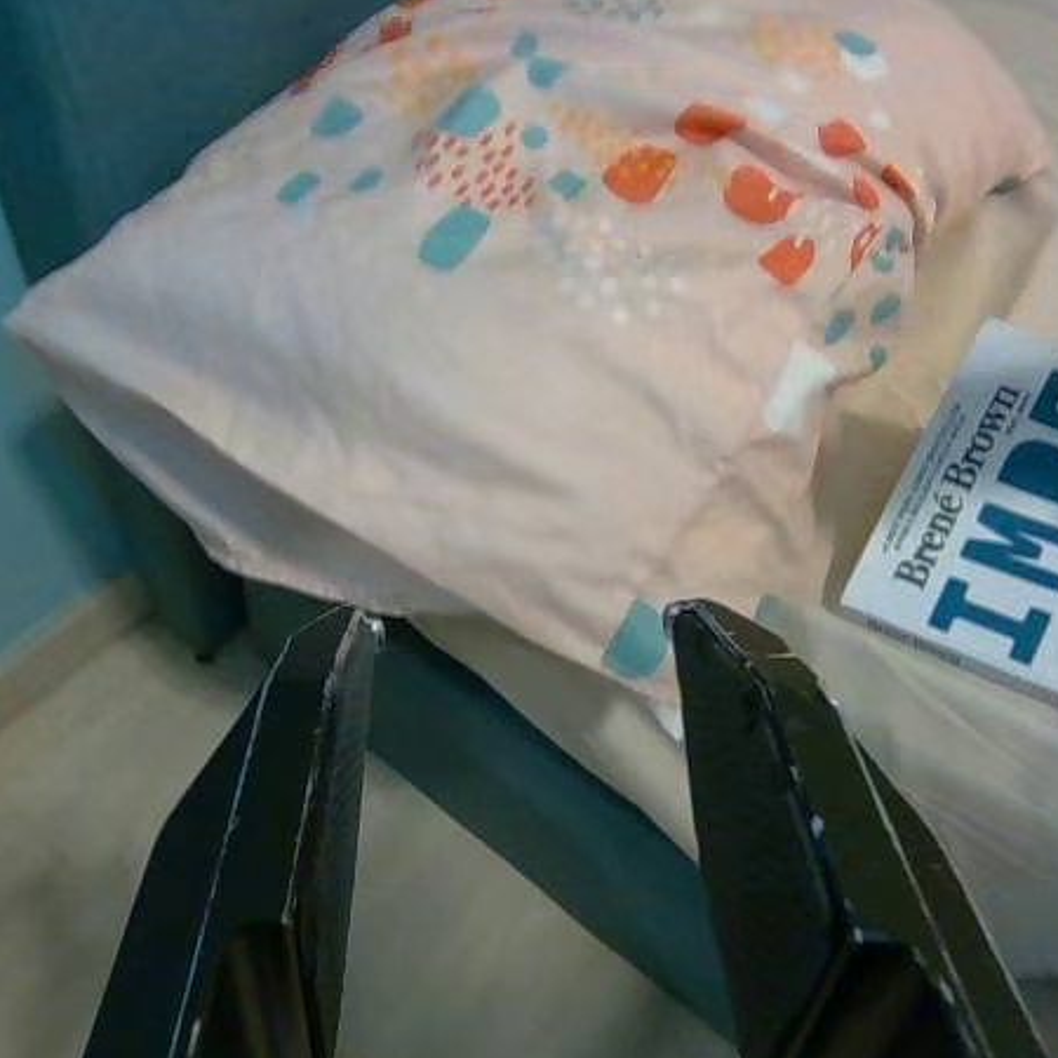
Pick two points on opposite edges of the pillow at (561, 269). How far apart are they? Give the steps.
Actual span: about 37.9 cm
Edge pixels: (365, 24), (817, 589)
Apparent span = sqrt((817 - 365)^2 + (589 - 24)^2) = 724 px
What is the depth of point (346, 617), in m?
0.104
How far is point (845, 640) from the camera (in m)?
0.427
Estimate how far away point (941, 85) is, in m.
0.543
